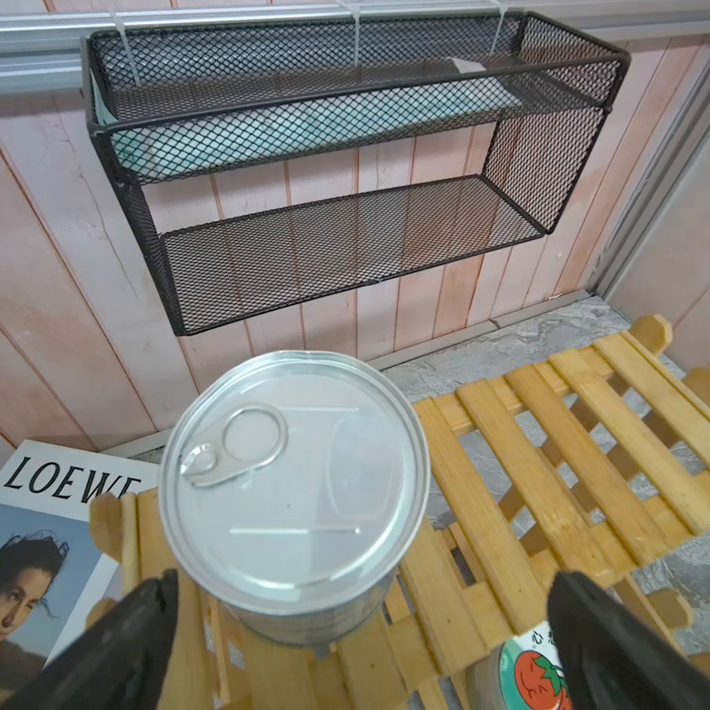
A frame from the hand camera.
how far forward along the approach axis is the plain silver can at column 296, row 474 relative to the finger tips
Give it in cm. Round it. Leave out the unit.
2
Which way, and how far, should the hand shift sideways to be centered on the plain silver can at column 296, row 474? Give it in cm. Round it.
left 2
